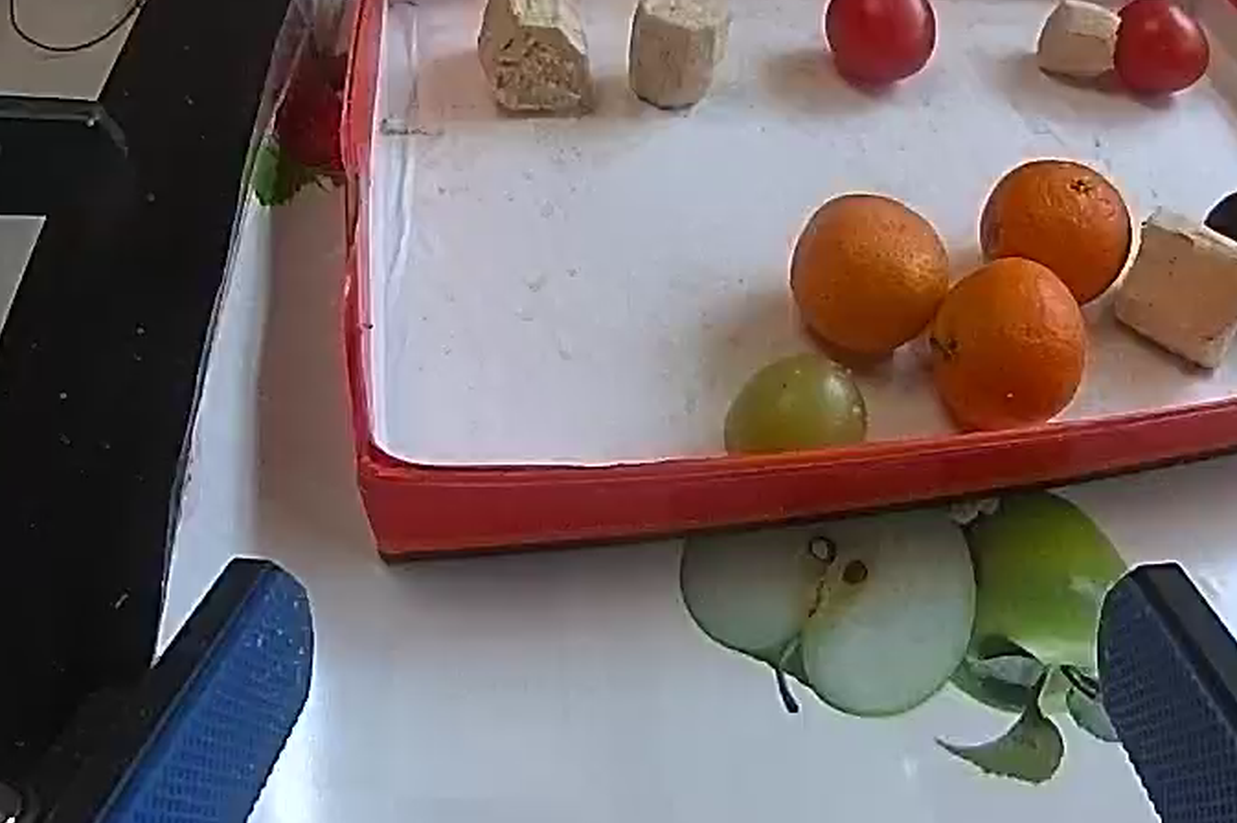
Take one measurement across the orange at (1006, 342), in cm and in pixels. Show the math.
Real span: about 3.1 cm
Opposite edges: (933, 349), (1085, 335)
Apparent span = sqrt((1085 - 933)^2 + (349 - 335)^2) = 153 px
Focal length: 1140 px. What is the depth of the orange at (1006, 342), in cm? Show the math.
Depth = focal length * real span / apparent span = 1140 * 3.1 / 153 = 23.1 cm
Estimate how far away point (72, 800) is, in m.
0.071
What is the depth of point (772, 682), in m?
0.194
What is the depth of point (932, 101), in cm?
32.4
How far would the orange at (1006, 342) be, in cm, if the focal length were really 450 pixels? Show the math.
Depth = focal length * real span / apparent span = 450 * 3.1 / 153 = 9.1 cm
